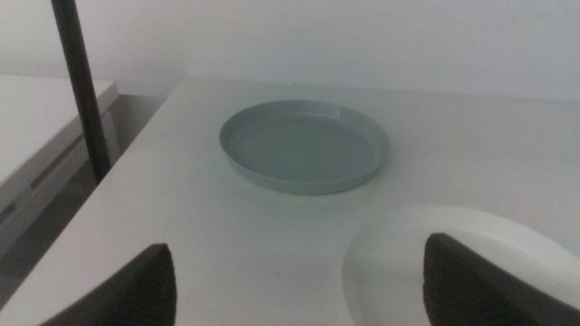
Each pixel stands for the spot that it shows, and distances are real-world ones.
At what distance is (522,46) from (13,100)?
0.72 metres

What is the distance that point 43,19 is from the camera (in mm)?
600

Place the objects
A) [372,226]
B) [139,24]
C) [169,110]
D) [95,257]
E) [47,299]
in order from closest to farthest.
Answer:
[47,299] < [95,257] < [372,226] < [169,110] < [139,24]

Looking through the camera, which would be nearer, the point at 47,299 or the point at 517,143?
the point at 47,299

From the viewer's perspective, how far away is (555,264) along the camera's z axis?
32.4 cm

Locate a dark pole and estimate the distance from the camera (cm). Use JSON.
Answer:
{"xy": [82, 86], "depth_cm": 39.5}

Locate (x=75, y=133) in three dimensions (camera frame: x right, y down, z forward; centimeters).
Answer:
(-26.6, -3.7, 51.3)

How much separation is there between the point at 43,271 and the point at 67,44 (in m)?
0.20

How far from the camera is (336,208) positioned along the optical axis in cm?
38.3

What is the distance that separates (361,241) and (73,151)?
37.4 centimetres

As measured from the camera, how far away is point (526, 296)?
0.08m

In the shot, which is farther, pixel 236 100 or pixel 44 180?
pixel 236 100

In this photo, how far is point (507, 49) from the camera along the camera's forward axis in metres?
0.61

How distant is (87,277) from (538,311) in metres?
0.30

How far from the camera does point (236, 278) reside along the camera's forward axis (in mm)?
310

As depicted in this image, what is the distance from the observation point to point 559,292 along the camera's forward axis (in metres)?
0.30

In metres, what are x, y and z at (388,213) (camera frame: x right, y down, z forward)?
(0.088, 0.044, 0.365)

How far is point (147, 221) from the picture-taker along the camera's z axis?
1.181 feet
